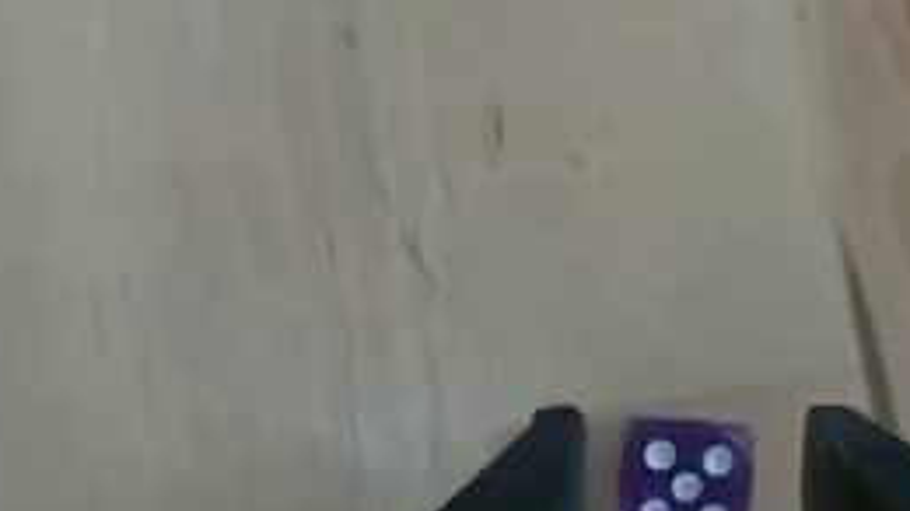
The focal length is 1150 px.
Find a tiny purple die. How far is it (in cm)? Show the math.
Position in the image: (684, 463)
Endpoints: (621, 484), (750, 484)
Size in pixels = 750 - 621 = 129 px
Physical size ≈ 1.4 cm
Distance from the camera = focal length * physical size / size in pixels = 1150 * 1.4 / 129 = 12.5 cm
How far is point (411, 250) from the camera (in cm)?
13.4
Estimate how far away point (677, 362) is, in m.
0.131
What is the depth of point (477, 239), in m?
0.134
